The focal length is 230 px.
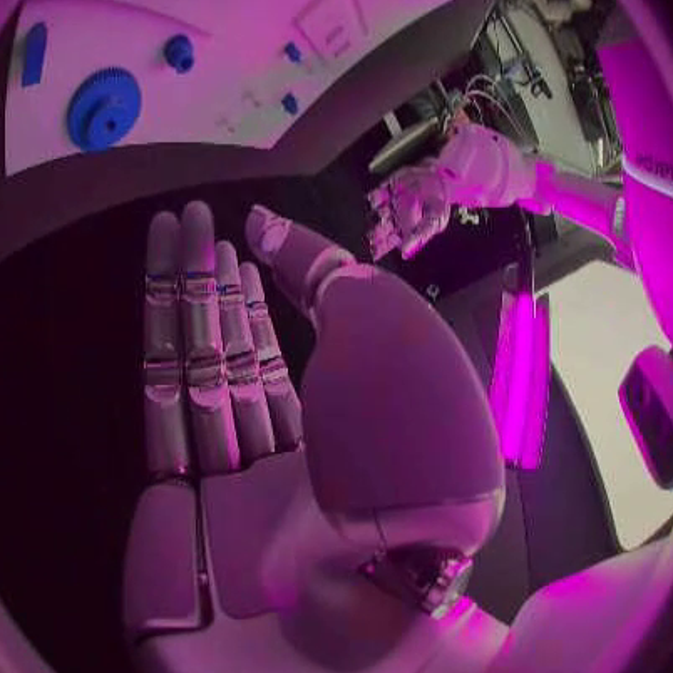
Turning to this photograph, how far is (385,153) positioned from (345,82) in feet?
4.62

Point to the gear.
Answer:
[99,107]

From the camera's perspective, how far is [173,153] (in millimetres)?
194

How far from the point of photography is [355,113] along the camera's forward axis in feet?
1.44

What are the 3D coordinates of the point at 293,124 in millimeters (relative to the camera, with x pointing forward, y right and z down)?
(333, -72, -308)

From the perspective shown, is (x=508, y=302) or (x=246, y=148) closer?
(x=246, y=148)

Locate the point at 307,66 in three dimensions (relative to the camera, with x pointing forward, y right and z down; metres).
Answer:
(0.205, -0.031, -0.278)

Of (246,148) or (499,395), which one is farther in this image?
(499,395)

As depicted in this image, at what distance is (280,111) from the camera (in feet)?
0.88

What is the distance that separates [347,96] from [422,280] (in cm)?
282.7

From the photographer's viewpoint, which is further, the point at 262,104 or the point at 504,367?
the point at 504,367

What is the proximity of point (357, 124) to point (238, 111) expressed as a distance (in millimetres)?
440

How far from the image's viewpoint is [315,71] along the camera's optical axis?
22.4 cm

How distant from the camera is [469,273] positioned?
247.1cm

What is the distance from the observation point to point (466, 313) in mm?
2366

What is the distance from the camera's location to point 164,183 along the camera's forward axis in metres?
0.23

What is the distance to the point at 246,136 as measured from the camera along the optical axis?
0.27 m

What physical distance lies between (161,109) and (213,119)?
7.8 cm
